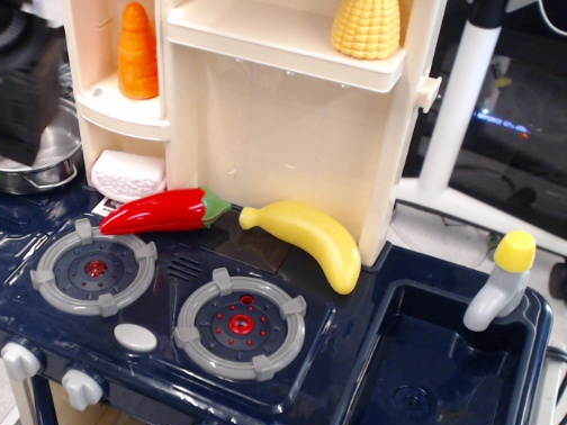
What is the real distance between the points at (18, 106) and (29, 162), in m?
0.091
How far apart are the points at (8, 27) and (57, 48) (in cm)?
2.1
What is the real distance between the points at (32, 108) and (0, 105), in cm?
1.6
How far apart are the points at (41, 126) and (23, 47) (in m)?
0.037
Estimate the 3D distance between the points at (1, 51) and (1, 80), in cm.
1.5
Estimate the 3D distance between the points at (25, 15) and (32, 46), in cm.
2.0
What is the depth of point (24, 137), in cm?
30.5
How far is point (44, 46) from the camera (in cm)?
27.7
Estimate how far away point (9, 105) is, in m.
0.292
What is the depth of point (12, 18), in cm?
28.0
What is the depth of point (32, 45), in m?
0.276
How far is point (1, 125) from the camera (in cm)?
30.4
